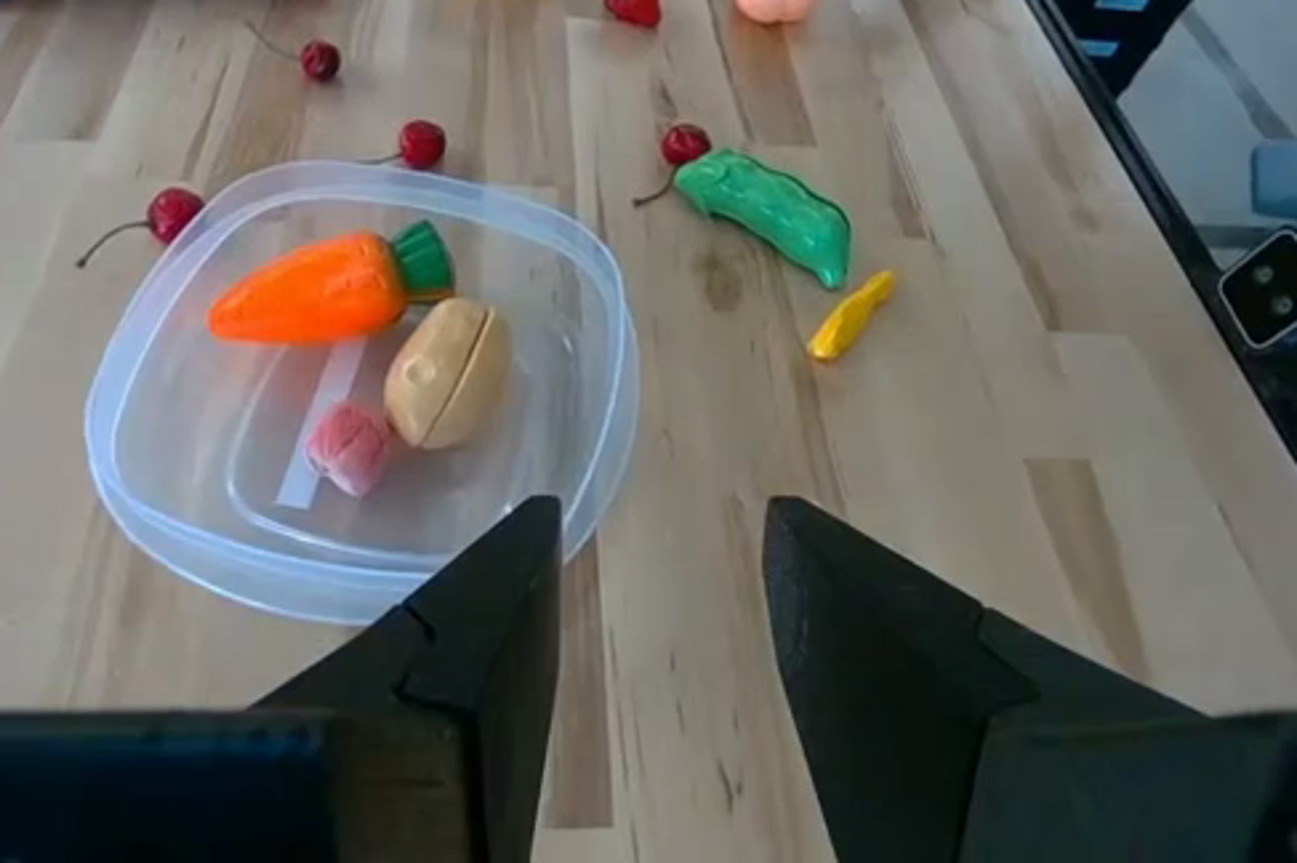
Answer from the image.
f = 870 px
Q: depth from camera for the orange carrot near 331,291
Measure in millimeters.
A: Around 305 millimeters.
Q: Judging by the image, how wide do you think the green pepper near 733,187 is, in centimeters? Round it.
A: Looks like 3 centimeters.
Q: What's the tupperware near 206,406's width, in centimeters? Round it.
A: Roughly 20 centimeters.
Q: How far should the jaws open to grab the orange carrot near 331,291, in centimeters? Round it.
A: Best guess: 4 centimeters.
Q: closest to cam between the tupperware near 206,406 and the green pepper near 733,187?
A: The tupperware is nearer.
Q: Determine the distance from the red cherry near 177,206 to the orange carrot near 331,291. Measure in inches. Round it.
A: Close to 4 inches.
